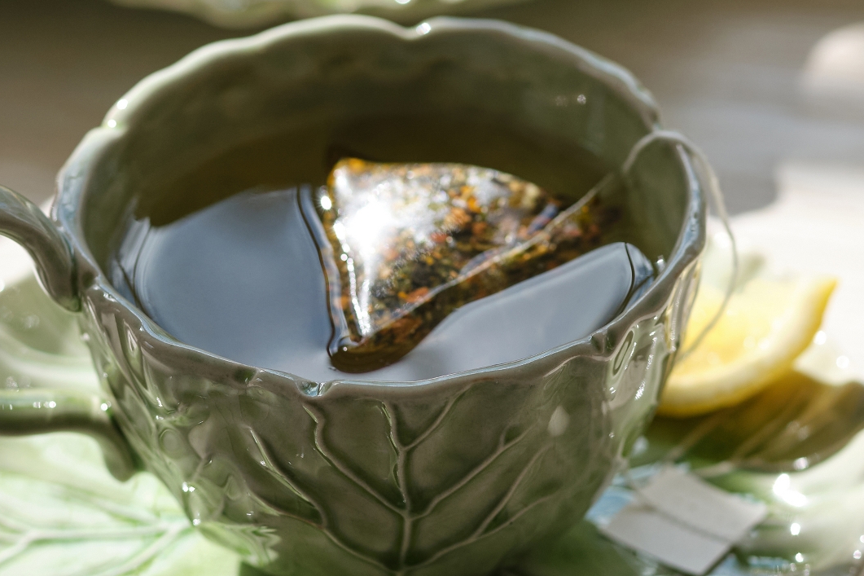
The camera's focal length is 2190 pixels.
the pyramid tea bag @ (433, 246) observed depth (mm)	318
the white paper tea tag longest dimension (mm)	25
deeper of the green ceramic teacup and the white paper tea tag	white paper tea tag
